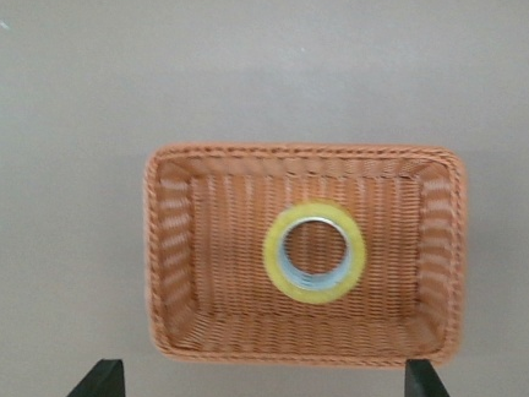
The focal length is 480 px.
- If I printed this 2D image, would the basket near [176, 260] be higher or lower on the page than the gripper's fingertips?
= higher
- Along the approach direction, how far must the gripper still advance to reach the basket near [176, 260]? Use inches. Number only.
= 15.1
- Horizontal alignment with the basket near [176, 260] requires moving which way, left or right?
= left
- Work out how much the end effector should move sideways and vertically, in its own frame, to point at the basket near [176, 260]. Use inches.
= left 5.1; down 2.1
